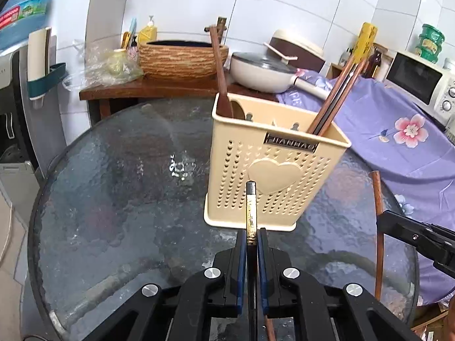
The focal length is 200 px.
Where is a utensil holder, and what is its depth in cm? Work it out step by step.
Position in the image: (289, 163)
Opposite edges: (210, 159), (333, 169)
Apparent size = √((333 - 210)² + (169 - 159)²) = 123 px
Physical size ≈ 13.1 cm
Distance from the camera = focal length × physical size / apparent size = 200 × 13.1 / 123 = 21.3 cm
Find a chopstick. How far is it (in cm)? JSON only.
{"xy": [375, 174], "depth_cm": 16.1}
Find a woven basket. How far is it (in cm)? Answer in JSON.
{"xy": [162, 59], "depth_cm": 56.8}
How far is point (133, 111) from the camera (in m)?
0.452
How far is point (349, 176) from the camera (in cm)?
45.6
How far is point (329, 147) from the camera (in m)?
0.191
